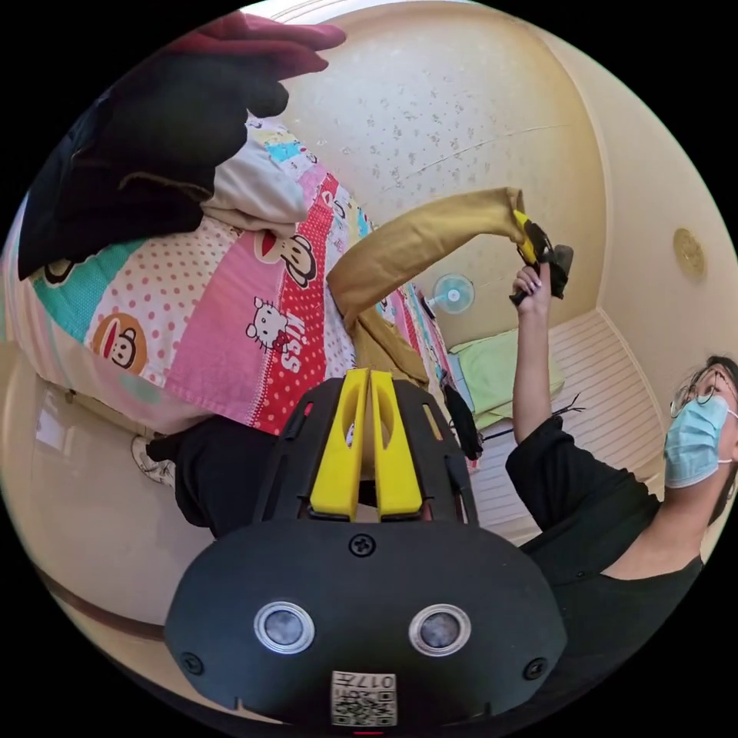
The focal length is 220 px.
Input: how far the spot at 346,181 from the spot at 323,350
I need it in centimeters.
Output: About 153.3 centimeters.
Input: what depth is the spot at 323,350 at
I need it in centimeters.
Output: About 38.7 centimeters.
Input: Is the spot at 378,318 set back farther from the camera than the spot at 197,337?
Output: Yep.
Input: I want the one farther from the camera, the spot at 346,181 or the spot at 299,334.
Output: The spot at 346,181.
